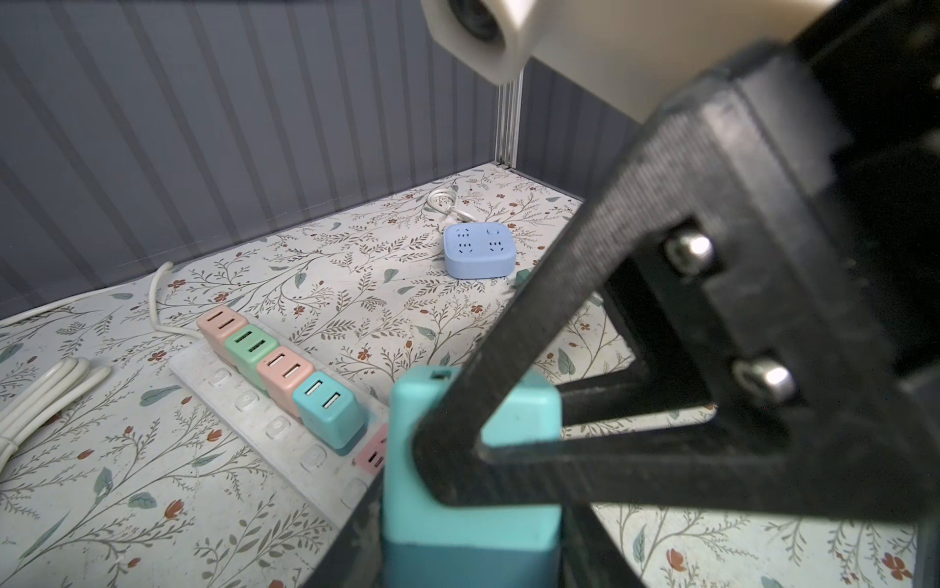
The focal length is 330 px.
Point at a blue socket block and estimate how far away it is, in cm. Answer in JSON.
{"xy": [478, 243], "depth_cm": 45.3}
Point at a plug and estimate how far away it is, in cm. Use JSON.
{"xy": [249, 344], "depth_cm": 25.7}
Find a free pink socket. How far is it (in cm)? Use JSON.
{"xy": [220, 323], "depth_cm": 27.4}
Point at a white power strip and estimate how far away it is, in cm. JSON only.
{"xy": [328, 478], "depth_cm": 22.9}
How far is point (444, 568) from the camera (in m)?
0.071
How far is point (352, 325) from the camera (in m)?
0.381
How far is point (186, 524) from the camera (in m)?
0.235
